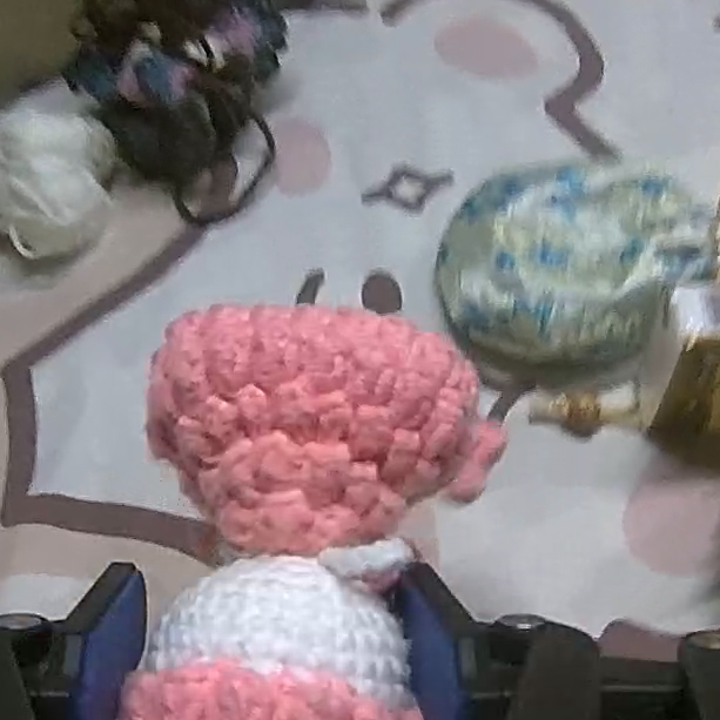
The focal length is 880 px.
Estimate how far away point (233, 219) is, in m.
0.35
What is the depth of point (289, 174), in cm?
35.7
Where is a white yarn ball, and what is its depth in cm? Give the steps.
Pixel: (40, 167)
Endpoints: (34, 260), (45, 112)
Apparent size = √((45 − 34)² + (260 − 112)²) = 148 px
Real size ≈ 6.1 cm
Depth = focal length × real size / apparent size = 880 × 6.1 / 148 = 36.3 cm
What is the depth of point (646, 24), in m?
0.38
